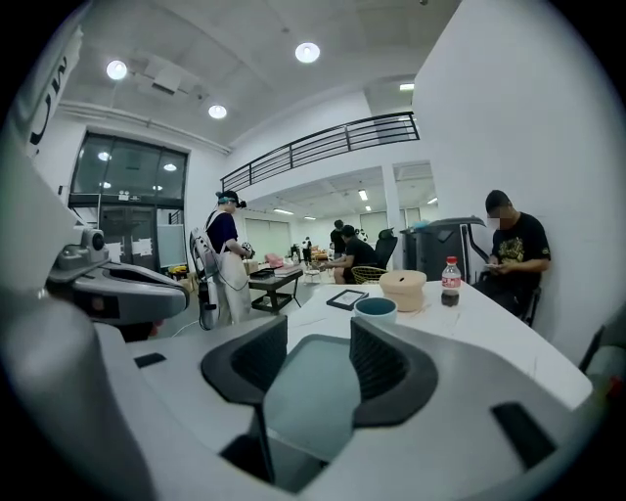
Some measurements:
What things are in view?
A white table with a cup, a tan container and a soda bottle, plus several people, a railing and ceiling lights.

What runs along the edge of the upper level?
It is a black railing with horizontal bars.

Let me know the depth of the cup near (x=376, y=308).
0.28 m

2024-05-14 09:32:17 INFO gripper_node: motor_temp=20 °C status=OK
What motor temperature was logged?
20 °C

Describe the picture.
A wide-angle view from a robot gripper shows a bright, white-walled room with people working or sitting around tables beneath a railed balcony.

